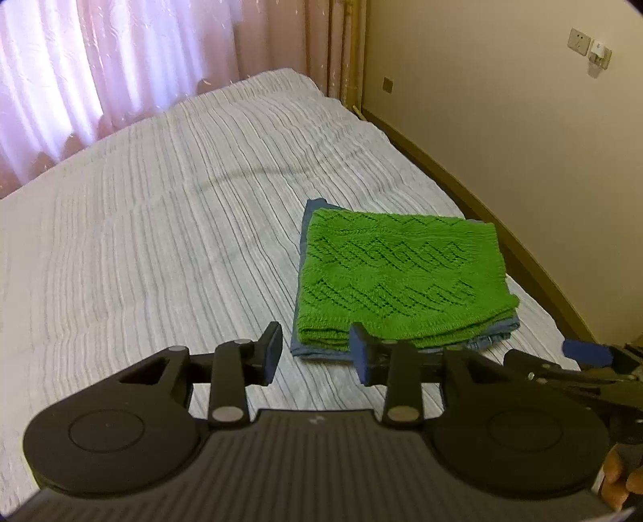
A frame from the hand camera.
Is the white striped bedspread at column 160, row 240 further back in the scene than point column 396, row 356? Yes.
Taking depth into account, what's the distance between the folded green knitted sweater at column 397, row 273 and point column 321, row 256? Roughly is fine. Reply in plain English. approx 10 cm
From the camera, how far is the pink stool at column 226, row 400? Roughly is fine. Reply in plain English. I can't find the pink stool in this picture.
Range to point column 514, row 129? Roughly is fine. Reply in plain English. That's 99 cm.
At which pixel can you see the folded blue-grey garment, and how far away, in cm? column 494, row 335, 36 cm
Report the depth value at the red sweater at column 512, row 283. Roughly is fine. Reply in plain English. This image doesn't seem to have a red sweater in it.
